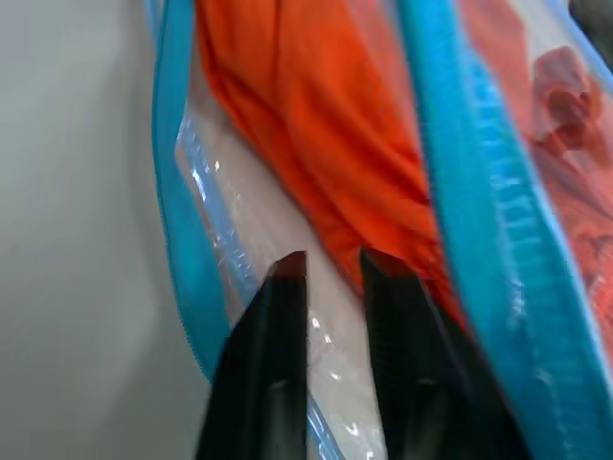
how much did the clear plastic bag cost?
can't tell from the photo
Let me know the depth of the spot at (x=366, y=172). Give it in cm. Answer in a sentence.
From the viewpoint of this photo, the spot at (x=366, y=172) is 13.5cm away.
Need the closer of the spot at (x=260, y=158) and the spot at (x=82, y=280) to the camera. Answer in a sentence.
Of the spot at (x=260, y=158) and the spot at (x=82, y=280), the shallower in depth is the spot at (x=82, y=280).
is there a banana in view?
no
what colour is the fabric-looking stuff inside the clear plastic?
orange-red
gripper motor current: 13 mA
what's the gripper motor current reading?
13 mA
